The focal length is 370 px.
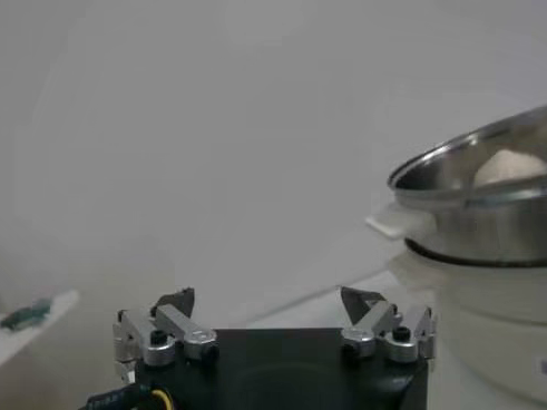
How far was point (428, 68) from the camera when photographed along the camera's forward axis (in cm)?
67.4

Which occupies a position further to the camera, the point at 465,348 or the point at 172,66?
the point at 172,66

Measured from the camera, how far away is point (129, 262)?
0.706 meters

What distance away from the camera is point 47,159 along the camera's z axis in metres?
0.666

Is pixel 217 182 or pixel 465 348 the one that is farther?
pixel 217 182

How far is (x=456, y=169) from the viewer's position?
520 mm

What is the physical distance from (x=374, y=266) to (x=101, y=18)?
27.14 inches

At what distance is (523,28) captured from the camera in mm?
667

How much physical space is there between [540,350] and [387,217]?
0.169 m

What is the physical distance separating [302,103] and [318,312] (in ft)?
1.253

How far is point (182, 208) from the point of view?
694 mm

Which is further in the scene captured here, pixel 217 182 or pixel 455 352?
pixel 217 182

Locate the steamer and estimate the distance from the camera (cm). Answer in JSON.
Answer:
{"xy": [514, 205], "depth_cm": 28.5}

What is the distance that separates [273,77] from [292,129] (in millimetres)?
100

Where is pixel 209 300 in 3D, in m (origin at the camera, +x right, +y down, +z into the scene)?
(-0.129, 0.191, 0.728)

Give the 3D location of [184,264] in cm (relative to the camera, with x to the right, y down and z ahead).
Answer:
(-17.7, 11.8, 71.3)

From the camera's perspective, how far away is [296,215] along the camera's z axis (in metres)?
0.709

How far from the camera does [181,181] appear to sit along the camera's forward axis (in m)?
0.685
